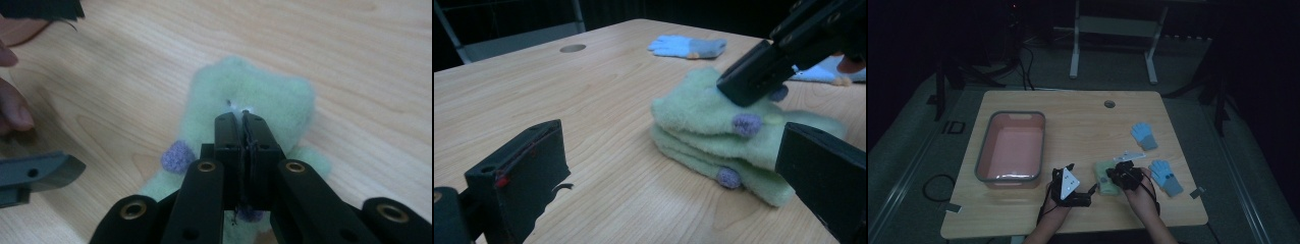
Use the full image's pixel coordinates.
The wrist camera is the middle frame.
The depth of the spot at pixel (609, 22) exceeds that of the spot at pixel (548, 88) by 140 centimetres.
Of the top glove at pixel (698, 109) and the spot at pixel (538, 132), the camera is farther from the top glove at pixel (698, 109).
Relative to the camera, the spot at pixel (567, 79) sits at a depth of 31 centimetres.
